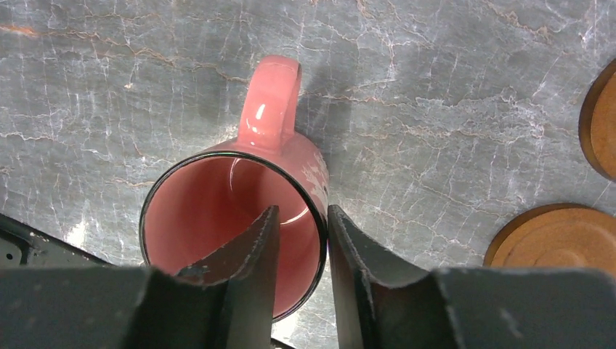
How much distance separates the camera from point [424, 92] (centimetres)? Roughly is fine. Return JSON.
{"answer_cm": 23}
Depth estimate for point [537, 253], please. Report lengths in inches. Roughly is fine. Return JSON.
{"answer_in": 10}
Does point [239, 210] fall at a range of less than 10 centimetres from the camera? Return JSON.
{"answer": false}
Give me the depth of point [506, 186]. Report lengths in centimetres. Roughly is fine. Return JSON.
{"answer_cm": 24}
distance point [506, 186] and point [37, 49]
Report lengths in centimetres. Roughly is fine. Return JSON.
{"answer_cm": 38}
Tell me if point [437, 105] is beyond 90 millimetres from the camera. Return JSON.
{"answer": true}
